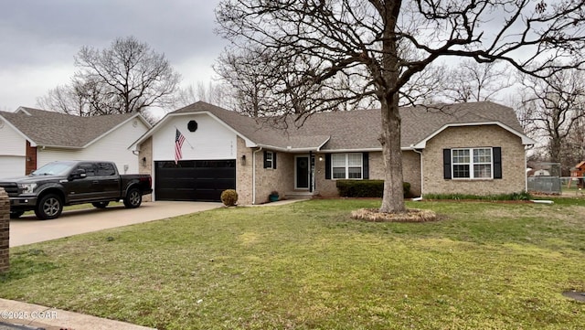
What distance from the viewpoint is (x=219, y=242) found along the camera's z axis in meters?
7.50

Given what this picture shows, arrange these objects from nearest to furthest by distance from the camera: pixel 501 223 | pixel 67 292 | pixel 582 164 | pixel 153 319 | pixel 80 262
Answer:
pixel 153 319
pixel 67 292
pixel 80 262
pixel 501 223
pixel 582 164

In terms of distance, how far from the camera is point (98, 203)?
15055mm

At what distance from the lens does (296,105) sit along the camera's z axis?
11055 mm

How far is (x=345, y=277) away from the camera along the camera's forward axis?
4.85 metres

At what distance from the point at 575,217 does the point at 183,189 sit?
1620cm

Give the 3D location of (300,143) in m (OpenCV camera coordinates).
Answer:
(0.44, -1.24, 20.25)

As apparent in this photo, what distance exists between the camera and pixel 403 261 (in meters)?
5.69

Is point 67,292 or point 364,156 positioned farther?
point 364,156

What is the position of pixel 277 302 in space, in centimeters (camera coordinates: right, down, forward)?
(-17, 153, 398)

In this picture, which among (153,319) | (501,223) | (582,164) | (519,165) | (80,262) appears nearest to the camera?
(153,319)

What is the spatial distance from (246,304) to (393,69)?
28.1 ft

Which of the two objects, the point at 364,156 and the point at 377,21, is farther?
the point at 364,156

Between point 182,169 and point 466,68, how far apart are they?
70.7 ft

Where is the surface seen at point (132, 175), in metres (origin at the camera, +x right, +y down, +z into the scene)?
(-6.80, 0.46, 15.13)

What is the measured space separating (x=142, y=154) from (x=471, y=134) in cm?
1658

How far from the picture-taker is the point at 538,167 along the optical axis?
4047 centimetres

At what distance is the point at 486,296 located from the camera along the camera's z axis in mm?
4102

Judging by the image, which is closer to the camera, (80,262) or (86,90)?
(80,262)

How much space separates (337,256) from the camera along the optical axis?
19.9 ft

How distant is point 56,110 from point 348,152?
38633mm

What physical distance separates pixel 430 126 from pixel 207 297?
17965mm

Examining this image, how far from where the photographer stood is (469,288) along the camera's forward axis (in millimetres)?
4391
